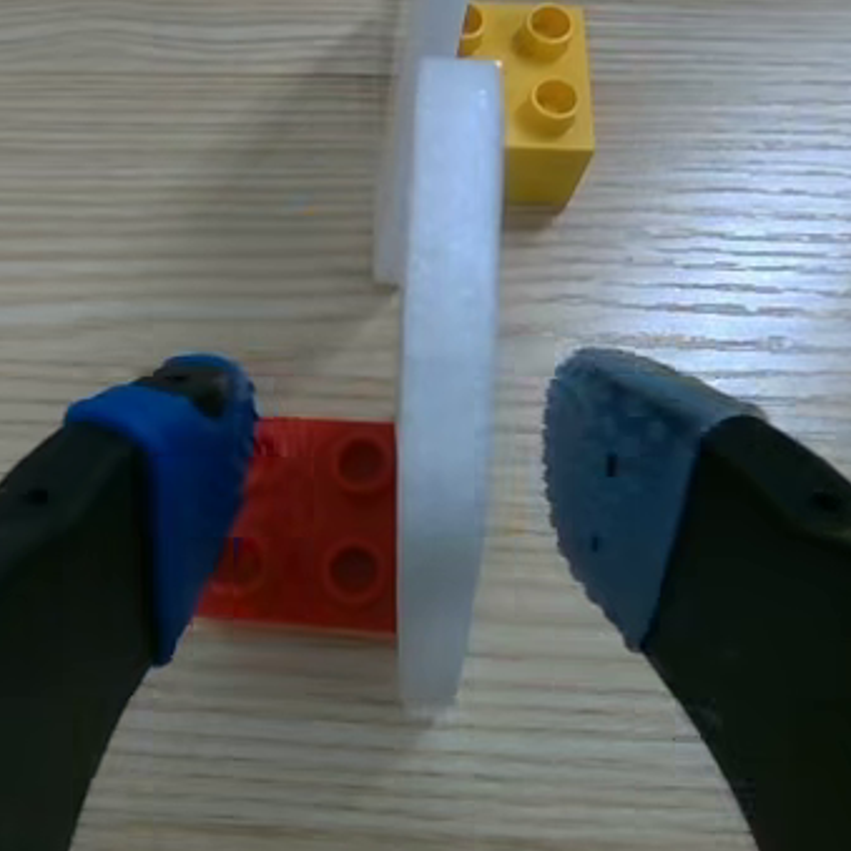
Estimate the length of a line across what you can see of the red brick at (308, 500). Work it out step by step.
Real size ~ 3.3 cm
Edges: (296, 627), (317, 419)
Size in the image = sqrt((317 - 296)**2 + (627 - 419)**2) = 209 px
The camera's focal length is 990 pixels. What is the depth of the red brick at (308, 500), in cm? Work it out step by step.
Depth = focal length * real size / size in the image = 990 * 3.3 / 209 = 15.6 cm
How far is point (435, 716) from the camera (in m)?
0.17
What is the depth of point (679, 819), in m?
0.16
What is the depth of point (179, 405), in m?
0.12
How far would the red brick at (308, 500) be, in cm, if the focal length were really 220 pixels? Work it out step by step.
Depth = focal length * real size / size in the image = 220 * 3.3 / 209 = 3.5 cm
